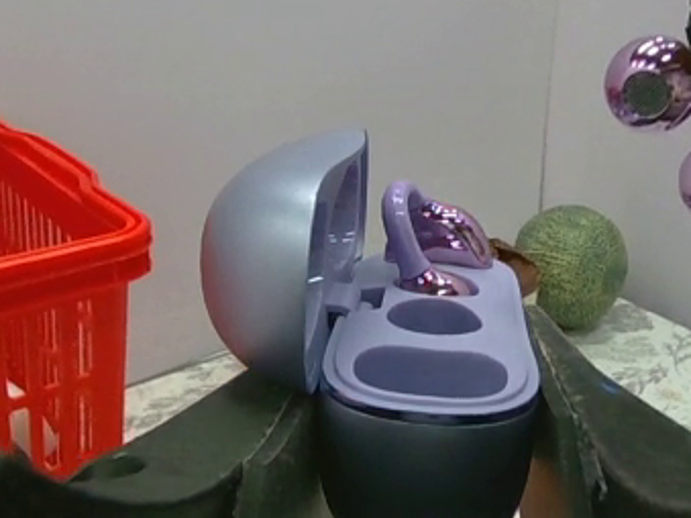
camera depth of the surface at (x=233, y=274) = 93 millimeters.
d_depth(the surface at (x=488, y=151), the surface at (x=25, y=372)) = 510 millimeters.
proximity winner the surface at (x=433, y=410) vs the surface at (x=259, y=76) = The surface at (x=433, y=410).
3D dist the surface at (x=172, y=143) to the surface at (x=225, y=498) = 671 millimeters.
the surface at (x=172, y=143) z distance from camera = 711 millimeters.
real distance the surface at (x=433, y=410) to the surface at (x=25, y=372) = 359 millimeters.
